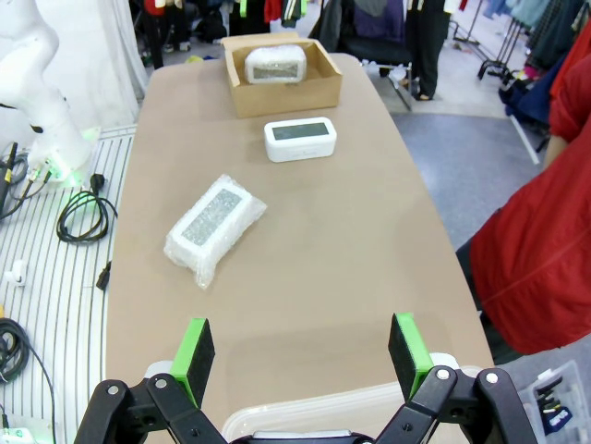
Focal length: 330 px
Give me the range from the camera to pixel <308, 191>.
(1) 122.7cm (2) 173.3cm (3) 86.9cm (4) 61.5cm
(4) 61.5cm
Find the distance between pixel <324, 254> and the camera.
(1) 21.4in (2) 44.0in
(1) 21.4in
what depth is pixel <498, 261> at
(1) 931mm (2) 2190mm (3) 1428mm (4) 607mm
(4) 607mm
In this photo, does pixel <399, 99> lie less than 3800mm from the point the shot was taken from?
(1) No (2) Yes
(2) Yes
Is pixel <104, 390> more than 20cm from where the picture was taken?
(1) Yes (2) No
(2) No
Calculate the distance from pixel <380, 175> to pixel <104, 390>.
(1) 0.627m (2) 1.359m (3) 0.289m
(1) 0.627m
